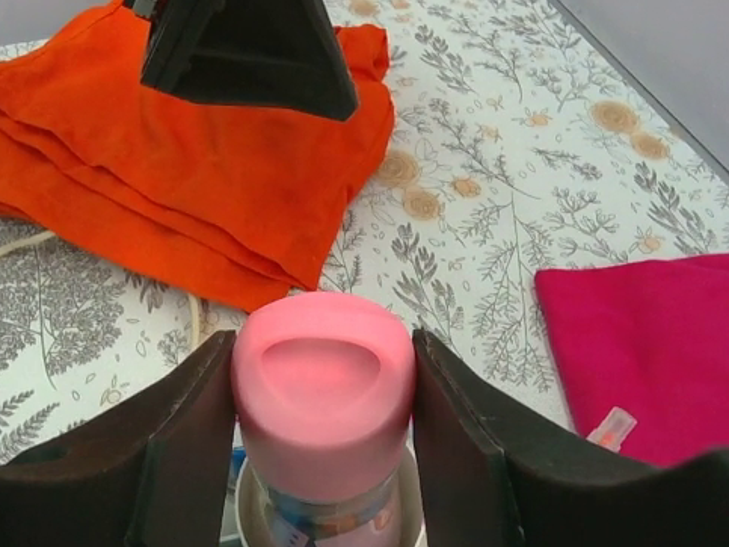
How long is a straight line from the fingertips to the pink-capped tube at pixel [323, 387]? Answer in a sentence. The gap between the jaw tips and the pink-capped tube at pixel [323, 387] is about 0.029 m.
